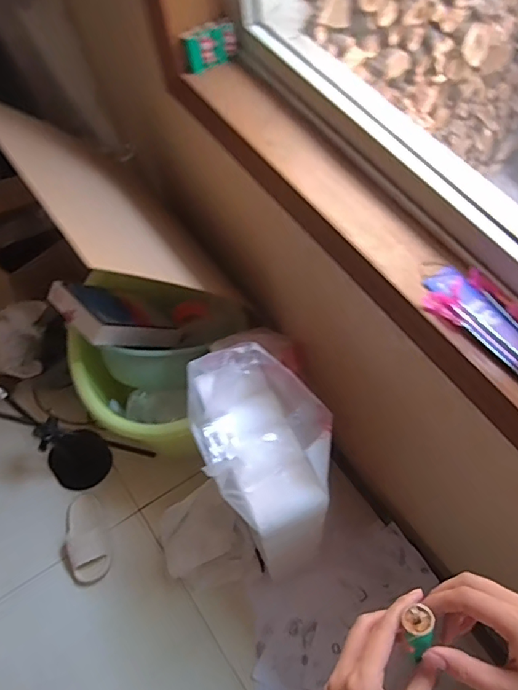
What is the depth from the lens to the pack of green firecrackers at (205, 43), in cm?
87.4
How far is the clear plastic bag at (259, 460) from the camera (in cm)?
86.6
